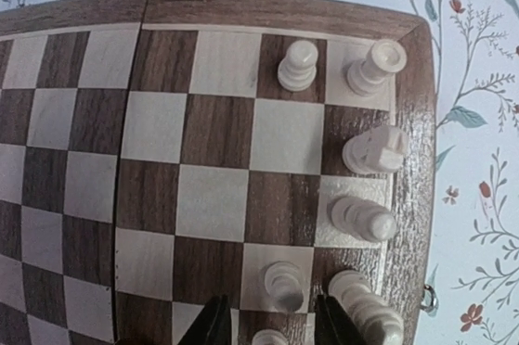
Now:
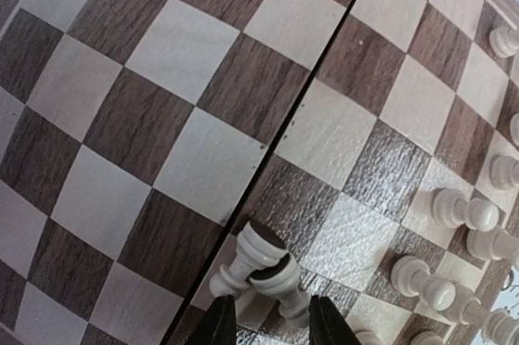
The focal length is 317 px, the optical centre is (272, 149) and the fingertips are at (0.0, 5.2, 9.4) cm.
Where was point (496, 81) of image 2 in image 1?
[303, 122]
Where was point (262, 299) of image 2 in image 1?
out of view
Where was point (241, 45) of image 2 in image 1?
[67, 223]
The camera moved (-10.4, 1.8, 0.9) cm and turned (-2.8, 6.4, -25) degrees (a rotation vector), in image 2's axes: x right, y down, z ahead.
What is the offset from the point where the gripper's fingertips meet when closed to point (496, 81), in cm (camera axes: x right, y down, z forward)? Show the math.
In image 1: (303, 122)
Lens distortion: too large to triangulate
Estimated depth ≈ 12.4 cm
Right of the camera ≈ 10.8 cm
Down from the camera ≈ -3.3 cm
Offset = (right, down, depth) - fingertips = (10.8, -3.3, 12.4) - (0.0, 5.2, 9.4) = (10.8, -8.5, 3.0) cm
Between the fingers? no
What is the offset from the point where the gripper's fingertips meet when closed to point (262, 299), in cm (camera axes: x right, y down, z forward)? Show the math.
In image 1: out of view, so can't triangulate
Estimated depth ≈ 10.5 cm
Right of the camera ≈ -0.3 cm
Down from the camera ≈ 5.4 cm
Offset = (right, down, depth) - fingertips = (-0.3, 5.4, 10.5) - (0.0, 5.2, 9.4) = (-0.3, 0.2, 1.1) cm
Between the fingers? maybe
